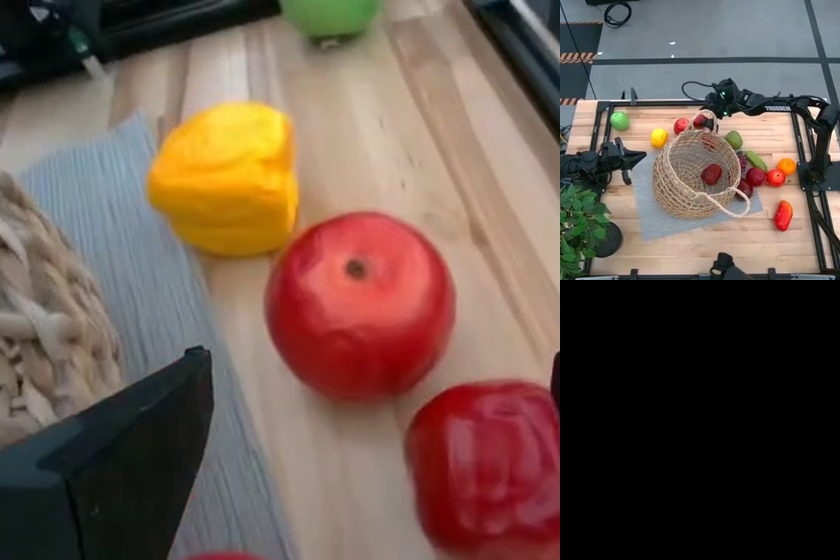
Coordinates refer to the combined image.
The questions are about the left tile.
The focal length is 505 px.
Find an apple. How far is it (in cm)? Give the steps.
Position in the image: (361, 305)
Edges: (294, 374), (429, 239)
Span in the image = √((429 - 294)² + (374 - 239)²) = 191 px
Real span ≈ 7.3 cm
Distance from the camera = focal length × real span / span in the image = 505 × 7.3 / 191 = 19.3 cm
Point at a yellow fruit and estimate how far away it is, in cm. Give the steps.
Position in the image: (226, 174)
Edges: (222, 103), (222, 257)
Span in the image = 257 - 103 = 154 px
Real span ≈ 8.1 cm
Distance from the camera = focal length × real span / span in the image = 505 × 8.1 / 154 = 26.6 cm
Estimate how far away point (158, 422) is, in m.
0.077
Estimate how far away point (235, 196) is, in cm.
24.8
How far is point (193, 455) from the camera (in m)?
0.092
